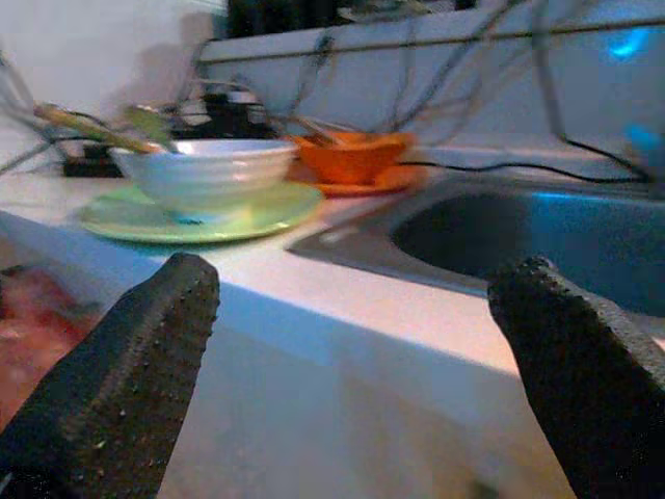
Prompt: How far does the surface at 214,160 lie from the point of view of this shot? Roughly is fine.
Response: About 0.32 metres.

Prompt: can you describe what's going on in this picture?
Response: it's a slightly blurry view of a white counter with dishes sitting on it and a metal sink set in on the right. dark cables run along the wall behind, and two dark, bumpy gripper fingers reach in from the bottom corners. the gripper isn't holding anything.

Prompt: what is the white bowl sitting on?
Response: a light green plate

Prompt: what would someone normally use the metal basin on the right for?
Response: it's a sink, so it's normally used for washing dishes and hands.

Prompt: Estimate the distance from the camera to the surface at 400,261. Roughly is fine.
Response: About 0.31 metres.

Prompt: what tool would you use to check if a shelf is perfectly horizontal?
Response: a spirit level

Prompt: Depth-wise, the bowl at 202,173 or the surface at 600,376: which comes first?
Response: The surface at 600,376.

